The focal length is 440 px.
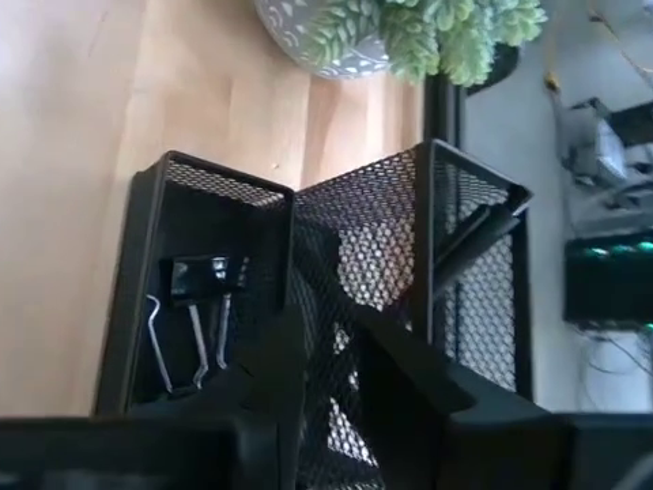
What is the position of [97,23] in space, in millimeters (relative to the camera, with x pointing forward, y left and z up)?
(159, 86, 83)

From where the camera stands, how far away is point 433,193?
0.398 feet

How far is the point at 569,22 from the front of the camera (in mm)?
2927

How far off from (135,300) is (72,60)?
9.0 centimetres

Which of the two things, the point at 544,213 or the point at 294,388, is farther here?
the point at 544,213

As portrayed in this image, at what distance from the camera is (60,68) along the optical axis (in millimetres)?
148

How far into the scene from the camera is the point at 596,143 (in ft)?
8.436

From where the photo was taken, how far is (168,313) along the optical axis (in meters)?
0.158

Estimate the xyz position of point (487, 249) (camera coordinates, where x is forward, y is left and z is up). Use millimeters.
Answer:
(149, -53, -2)

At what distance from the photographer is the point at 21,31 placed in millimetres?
141

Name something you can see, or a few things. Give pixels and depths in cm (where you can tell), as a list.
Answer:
- dark binder clip [196,279]: 16.5 cm
- black mesh organizer [216,218]

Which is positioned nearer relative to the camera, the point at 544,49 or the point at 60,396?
the point at 60,396

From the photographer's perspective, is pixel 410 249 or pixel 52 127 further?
pixel 52 127

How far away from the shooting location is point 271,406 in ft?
0.196

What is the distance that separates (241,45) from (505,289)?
154 millimetres

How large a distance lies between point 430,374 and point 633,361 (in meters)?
3.111

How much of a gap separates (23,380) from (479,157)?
6.916 ft

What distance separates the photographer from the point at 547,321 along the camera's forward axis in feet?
7.500
